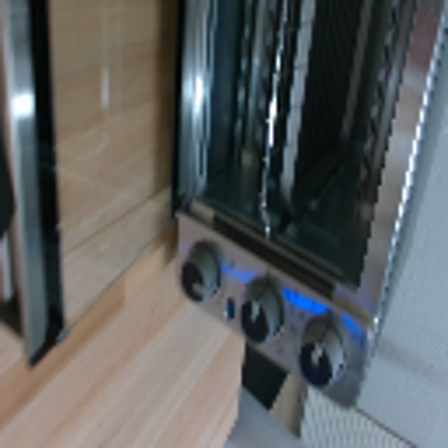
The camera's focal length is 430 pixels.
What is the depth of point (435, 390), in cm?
98.2
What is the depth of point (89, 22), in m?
0.28
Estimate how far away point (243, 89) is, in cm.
46.8
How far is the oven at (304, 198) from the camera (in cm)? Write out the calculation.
Physical size ≈ 20.4 cm
Edge pixels: (172, 192), (403, 203)
Size in the image = √((403 - 172)² + (203 - 192)²) = 231 px
Distance from the camera = focal length · physical size / size in the image = 430 · 20.4 / 231 = 38.0 cm
